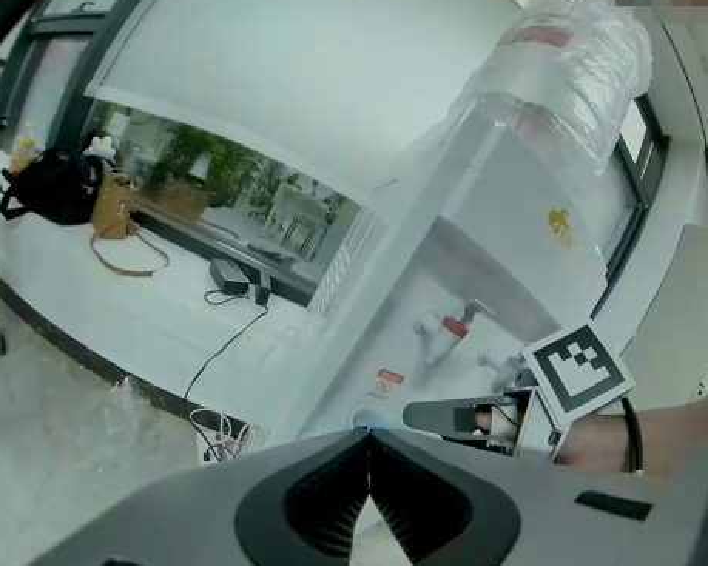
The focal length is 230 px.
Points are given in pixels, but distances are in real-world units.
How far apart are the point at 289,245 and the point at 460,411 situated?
888 mm

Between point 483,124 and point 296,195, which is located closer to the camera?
point 483,124

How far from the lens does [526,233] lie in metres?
0.183

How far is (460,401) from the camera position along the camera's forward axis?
0.174 m

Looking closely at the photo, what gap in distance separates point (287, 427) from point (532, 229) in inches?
12.93

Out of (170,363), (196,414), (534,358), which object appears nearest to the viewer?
(534,358)

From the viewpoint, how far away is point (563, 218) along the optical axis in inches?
7.15

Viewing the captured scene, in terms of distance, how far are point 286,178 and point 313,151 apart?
6.49 inches

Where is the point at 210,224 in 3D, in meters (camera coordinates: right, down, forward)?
(-0.559, -0.243, 0.847)

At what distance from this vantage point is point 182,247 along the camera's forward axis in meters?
0.696

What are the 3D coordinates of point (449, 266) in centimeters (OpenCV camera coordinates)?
(9.1, -1.8, 21.3)

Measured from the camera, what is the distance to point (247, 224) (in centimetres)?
88.5

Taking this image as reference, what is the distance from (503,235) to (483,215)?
0.091 feet

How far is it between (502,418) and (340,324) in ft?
0.526

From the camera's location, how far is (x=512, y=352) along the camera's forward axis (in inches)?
10.37

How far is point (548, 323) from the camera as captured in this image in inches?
8.90

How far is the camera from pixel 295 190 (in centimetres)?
86.1

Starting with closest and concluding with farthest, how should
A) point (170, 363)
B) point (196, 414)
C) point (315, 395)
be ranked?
point (315, 395), point (170, 363), point (196, 414)

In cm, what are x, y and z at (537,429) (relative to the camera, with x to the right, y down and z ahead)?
(12.8, 9.7, 11.4)

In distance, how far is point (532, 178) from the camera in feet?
0.556

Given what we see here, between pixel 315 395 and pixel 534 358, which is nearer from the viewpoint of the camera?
pixel 534 358

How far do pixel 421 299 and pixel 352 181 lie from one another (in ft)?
2.151

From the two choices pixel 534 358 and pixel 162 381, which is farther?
pixel 162 381
